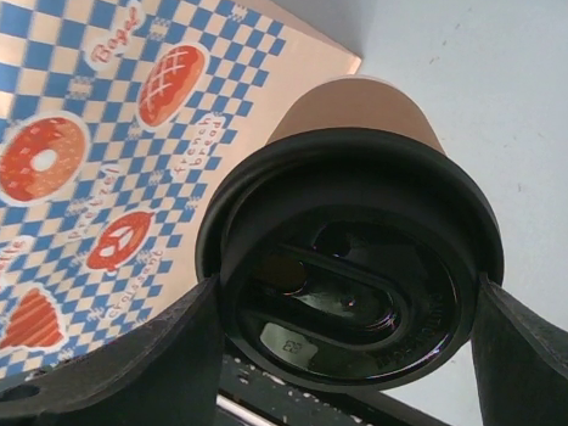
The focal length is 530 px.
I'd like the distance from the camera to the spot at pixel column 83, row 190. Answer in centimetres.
30.8
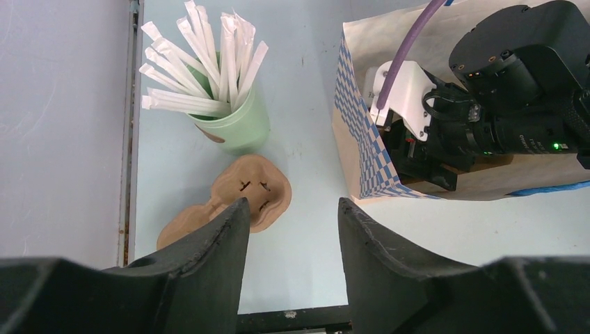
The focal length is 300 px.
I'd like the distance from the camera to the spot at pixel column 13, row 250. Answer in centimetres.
36.6
